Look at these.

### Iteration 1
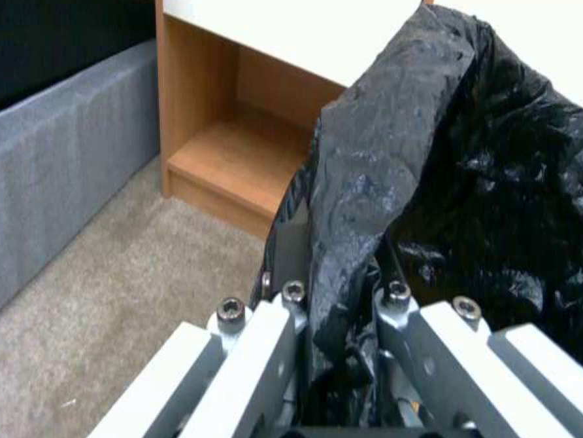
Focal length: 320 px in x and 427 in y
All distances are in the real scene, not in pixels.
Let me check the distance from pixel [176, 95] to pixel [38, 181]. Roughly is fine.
approximately 236 mm

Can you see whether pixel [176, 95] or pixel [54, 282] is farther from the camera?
pixel [176, 95]

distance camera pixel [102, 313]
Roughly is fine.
approximately 472 mm

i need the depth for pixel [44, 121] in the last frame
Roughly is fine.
approximately 438 mm


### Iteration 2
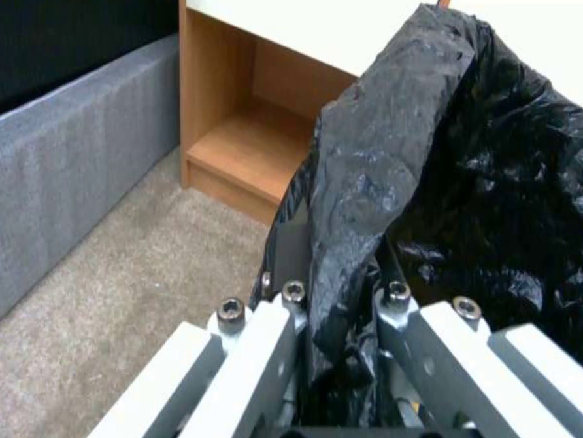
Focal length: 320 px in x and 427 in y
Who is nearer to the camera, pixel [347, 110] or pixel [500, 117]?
pixel [347, 110]

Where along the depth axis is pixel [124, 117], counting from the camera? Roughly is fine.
approximately 555 mm

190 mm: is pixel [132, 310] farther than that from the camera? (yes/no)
yes

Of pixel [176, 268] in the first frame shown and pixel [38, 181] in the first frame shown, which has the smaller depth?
pixel [38, 181] in the first frame shown


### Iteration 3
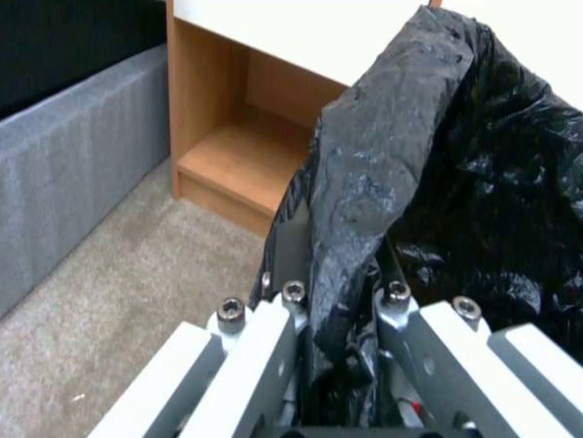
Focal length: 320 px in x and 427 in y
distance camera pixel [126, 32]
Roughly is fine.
approximately 562 mm

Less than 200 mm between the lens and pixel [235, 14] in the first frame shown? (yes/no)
no


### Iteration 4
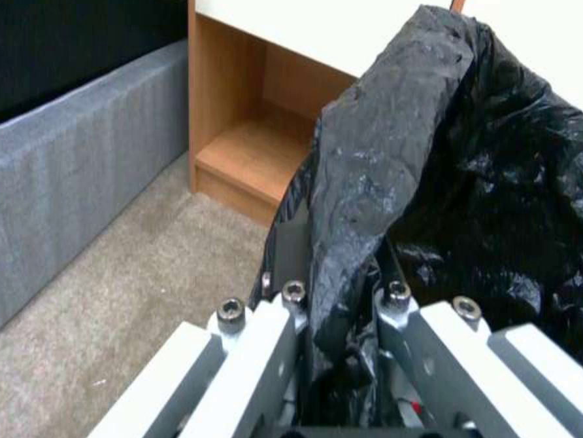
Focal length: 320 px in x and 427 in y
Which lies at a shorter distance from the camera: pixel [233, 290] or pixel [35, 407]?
pixel [35, 407]

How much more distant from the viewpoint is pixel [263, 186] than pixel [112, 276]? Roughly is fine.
approximately 107 mm

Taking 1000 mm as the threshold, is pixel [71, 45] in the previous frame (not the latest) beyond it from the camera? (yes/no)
no

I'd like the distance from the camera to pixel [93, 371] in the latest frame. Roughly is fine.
approximately 418 mm

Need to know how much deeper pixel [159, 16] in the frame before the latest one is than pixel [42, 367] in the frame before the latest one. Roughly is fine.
approximately 200 mm

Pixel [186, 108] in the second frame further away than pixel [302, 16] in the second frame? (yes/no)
yes

